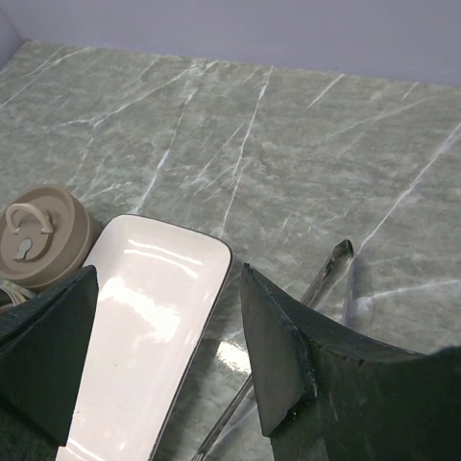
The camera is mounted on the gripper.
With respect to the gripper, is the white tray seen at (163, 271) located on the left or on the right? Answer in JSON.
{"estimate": "left"}
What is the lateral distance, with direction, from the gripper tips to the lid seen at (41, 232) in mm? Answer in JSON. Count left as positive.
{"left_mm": 143}
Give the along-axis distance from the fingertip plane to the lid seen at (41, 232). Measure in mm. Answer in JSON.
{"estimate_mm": 171}
